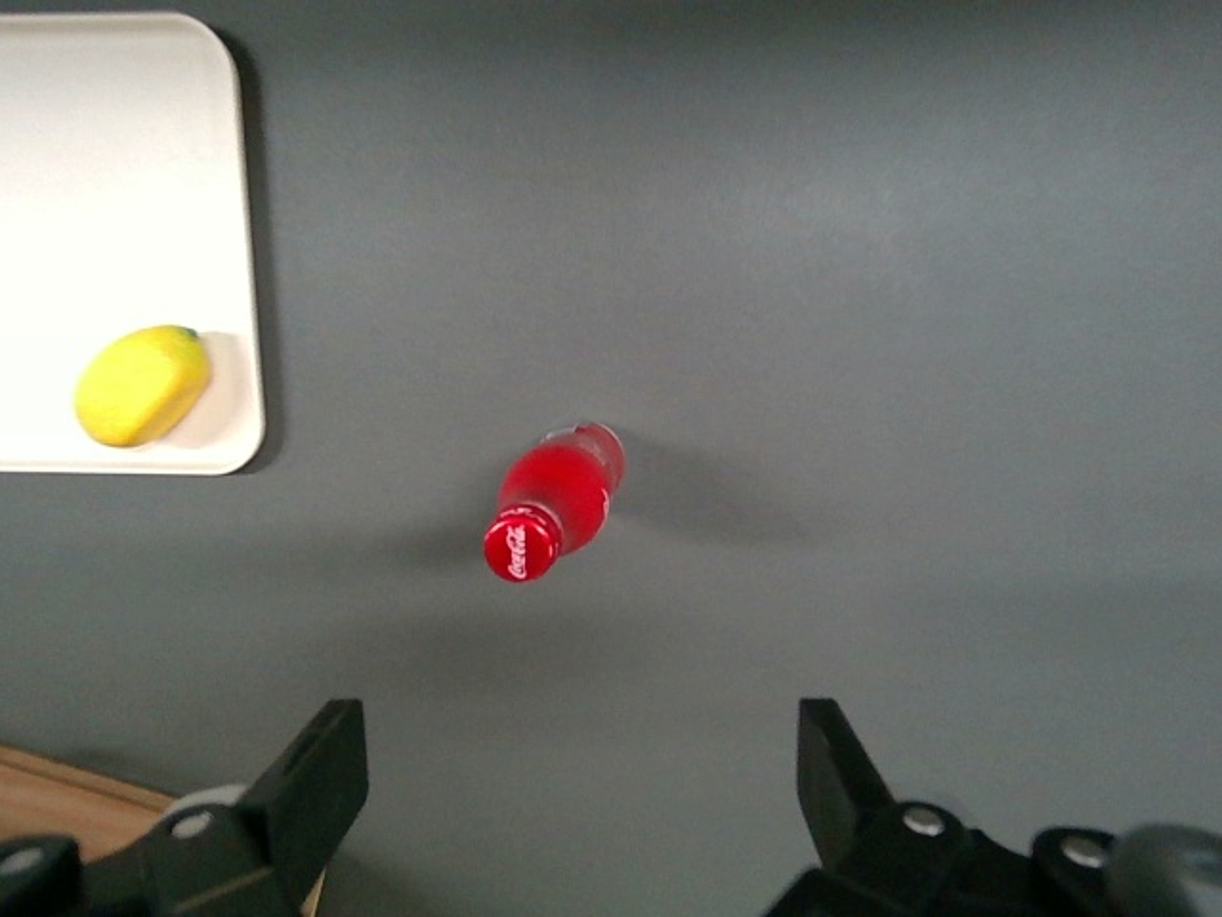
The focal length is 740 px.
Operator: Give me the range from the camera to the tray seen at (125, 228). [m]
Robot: 0.441
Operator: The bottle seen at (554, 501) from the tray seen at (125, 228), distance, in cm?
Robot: 34.4
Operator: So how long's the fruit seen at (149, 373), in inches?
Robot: 3.2
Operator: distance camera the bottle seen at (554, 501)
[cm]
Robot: 30.2
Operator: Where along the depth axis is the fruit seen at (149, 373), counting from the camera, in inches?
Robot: 16.3
